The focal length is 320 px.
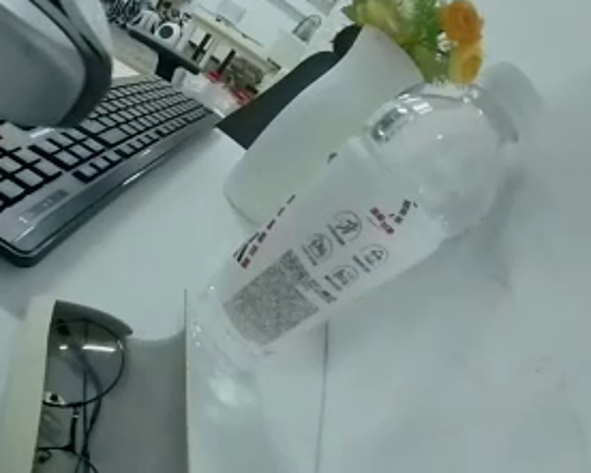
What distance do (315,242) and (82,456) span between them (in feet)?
0.470

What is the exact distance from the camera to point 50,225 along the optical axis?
16.0 cm

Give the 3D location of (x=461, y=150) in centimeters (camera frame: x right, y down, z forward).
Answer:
(6.7, -3.6, 13.7)

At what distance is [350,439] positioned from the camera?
0.704ft

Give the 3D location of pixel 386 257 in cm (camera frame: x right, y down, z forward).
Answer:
(3.8, 0.8, 14.3)

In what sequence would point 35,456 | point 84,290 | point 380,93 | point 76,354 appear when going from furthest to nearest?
point 380,93, point 84,290, point 76,354, point 35,456

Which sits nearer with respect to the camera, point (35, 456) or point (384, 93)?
point (35, 456)

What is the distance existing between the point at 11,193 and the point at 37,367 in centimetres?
11.7

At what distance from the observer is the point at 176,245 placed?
25.9 centimetres

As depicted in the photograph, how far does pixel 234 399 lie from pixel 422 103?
0.197 metres

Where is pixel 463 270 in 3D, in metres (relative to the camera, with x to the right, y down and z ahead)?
(0.137, 0.021, 0.268)

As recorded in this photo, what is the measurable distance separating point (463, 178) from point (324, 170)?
0.190 feet

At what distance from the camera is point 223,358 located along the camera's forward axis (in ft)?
0.709

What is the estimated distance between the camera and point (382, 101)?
1.138 ft

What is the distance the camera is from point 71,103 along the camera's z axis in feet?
0.230

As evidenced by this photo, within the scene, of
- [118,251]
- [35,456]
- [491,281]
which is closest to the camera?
[35,456]

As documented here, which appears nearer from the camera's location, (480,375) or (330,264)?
(330,264)

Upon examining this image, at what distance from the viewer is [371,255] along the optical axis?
0.469 ft

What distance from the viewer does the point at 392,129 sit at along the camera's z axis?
14.3cm

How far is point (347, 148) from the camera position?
0.151m

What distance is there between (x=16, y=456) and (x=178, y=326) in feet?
0.441

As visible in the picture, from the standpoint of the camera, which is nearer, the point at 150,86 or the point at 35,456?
the point at 35,456

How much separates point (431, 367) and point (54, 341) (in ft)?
0.789
